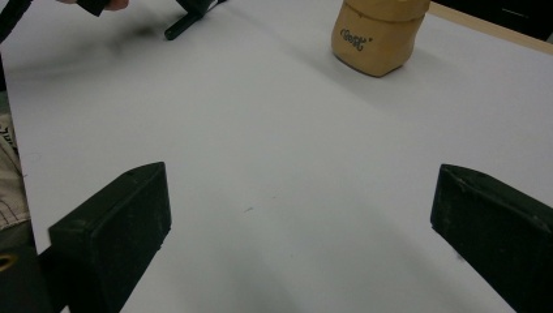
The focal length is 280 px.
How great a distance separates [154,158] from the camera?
21.6 cm

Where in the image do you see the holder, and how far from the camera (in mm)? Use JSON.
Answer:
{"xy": [378, 33], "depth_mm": 257}

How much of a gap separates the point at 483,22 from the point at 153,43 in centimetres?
47.1

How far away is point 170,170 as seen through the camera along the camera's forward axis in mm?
209

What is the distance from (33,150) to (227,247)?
0.591ft

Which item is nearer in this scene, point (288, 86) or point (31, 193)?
point (31, 193)

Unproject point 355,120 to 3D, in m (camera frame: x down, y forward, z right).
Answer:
(-0.032, 0.247, 0.070)

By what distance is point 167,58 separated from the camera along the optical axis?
31.5 centimetres

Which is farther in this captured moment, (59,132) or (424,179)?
(59,132)

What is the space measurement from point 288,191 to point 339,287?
0.227 feet

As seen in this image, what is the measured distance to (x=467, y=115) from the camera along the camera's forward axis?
0.252 meters

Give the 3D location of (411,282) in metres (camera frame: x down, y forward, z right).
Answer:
(0.070, 0.157, 0.076)

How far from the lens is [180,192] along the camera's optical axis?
196 mm

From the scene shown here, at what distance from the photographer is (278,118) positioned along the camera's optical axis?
249 mm

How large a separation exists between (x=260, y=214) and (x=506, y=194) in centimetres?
13.5

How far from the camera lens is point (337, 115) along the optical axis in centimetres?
25.1

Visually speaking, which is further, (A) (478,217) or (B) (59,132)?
(B) (59,132)

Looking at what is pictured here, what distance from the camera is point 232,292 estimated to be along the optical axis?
0.153 meters
